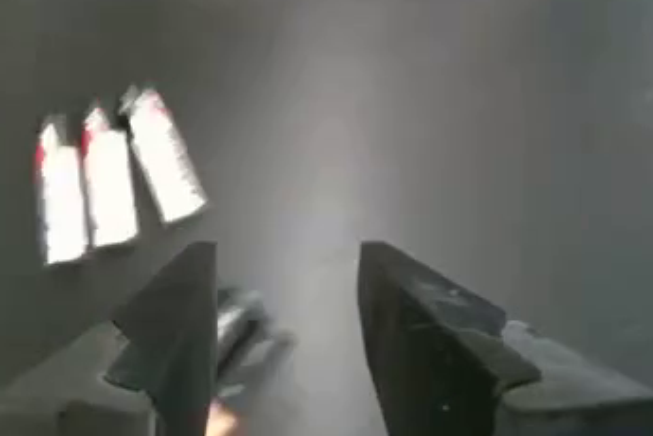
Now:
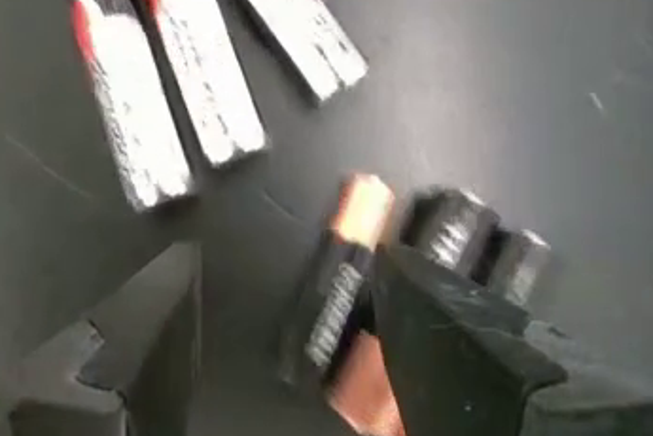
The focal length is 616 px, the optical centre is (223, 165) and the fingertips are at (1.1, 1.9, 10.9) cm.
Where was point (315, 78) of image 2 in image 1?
[170, 207]
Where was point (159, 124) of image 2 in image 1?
[73, 217]
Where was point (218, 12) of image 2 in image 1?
[126, 156]
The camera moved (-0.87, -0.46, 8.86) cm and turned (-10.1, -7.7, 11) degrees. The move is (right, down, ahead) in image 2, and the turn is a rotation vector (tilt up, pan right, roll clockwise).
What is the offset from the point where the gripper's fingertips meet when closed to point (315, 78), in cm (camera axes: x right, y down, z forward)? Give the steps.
Same point in image 1: (170, 207)
Lens distortion: small
With the camera's turn undone = (170, 207) rotated by (10.1, 7.7, -11) degrees = (251, 100)
Shift in x = 251 - 315 = -64 px
Pixels from centre = 251 - 223 = 28 px
Depth = (focal length × move right - pixels from centre × move ahead) / shift = (616 × (-0.87) - 28 × 8.86) / (-64) = (-535.92 - 248.08) / (-64) = -784 / (-64) = 12.2 cm
Right of the camera = (x - centre x) × depth / focal length = (315 - 223) × 12.2 / 616 = 1.8 cm
Down from the camera = (y - centre y) × depth / focal length = (78 - 165) × 12.2 / 616 = -1.7 cm
From the fingertips = (right, down, depth) - fingertips = (1.8, -1.7, 12.2) - (1.1, 1.9, 10.9) = (0.7, -3.6, 1.3) cm
Between the fingers? no
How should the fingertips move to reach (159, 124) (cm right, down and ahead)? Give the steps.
Same point in image 1: (73, 217)
Lens distortion: small
With the camera's turn undone = (73, 217) rotated by (10.1, 7.7, -11) degrees = (160, 128)
Shift in y = 128 - 124 = 4 px, too small to triangulate
Depth ≈ 12.7 cm
Right of the camera = (x - centre x) × depth / focal length = (159 - 223) × 12.7 / 616 = -1.3 cm
Down from the camera = (y - centre y) × depth / focal length = (124 - 165) × 12.7 / 616 = -0.8 cm
From the fingertips = (right, down, depth) - fingertips = (-1.3, -0.8, 12.7) - (1.1, 1.9, 10.9) = (-2.4, -2.7, 1.8) cm
Between the fingers? no
